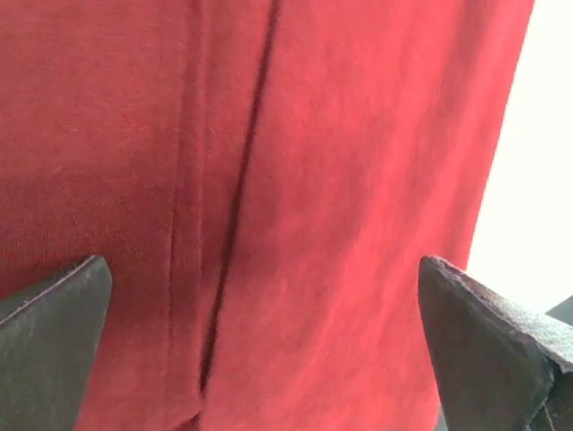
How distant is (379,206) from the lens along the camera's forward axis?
19.0 centimetres

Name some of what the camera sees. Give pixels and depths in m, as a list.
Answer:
- maroon cloth (48, 51): 0.119 m

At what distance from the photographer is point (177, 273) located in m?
0.156

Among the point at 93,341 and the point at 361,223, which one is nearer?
the point at 93,341

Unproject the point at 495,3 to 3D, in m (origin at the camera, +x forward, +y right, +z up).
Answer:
(0.183, 0.074, 0.075)

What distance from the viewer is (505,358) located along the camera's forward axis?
3.59 inches

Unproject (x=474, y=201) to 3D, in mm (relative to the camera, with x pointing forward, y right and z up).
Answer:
(225, 80, 6)

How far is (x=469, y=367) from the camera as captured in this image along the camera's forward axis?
4.29 inches

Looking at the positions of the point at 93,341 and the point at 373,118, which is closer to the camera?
the point at 93,341

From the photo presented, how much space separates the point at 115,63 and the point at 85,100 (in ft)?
0.038

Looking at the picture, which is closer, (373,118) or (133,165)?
(133,165)

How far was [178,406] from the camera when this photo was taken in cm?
17.3

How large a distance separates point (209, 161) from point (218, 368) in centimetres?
7.0

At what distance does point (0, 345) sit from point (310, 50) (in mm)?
107

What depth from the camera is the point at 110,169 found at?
0.135 meters

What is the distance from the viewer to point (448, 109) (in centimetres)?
19.3

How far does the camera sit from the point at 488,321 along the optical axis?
0.098 meters

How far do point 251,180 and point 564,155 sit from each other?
193 millimetres
